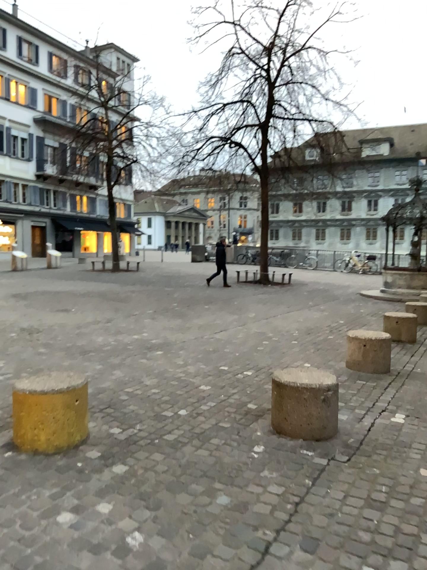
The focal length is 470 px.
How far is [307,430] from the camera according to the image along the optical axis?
11.0ft

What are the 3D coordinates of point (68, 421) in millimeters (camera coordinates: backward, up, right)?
(-3102, -927, -938)

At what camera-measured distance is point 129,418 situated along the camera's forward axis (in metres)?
3.70

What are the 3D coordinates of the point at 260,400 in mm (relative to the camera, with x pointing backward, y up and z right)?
(-4180, -1073, 419)

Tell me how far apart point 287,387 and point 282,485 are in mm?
790

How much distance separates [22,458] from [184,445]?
104 centimetres

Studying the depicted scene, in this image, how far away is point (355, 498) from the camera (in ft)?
8.51

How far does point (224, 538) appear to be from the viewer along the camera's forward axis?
88.0 inches

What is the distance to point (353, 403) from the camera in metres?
4.22

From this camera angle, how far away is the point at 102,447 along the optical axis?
125 inches

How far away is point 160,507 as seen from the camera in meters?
2.50

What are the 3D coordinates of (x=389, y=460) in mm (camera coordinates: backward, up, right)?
(-3066, -1174, 1140)

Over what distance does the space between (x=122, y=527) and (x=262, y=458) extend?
1073mm

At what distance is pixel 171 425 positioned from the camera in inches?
141

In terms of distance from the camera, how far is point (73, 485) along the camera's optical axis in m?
2.69
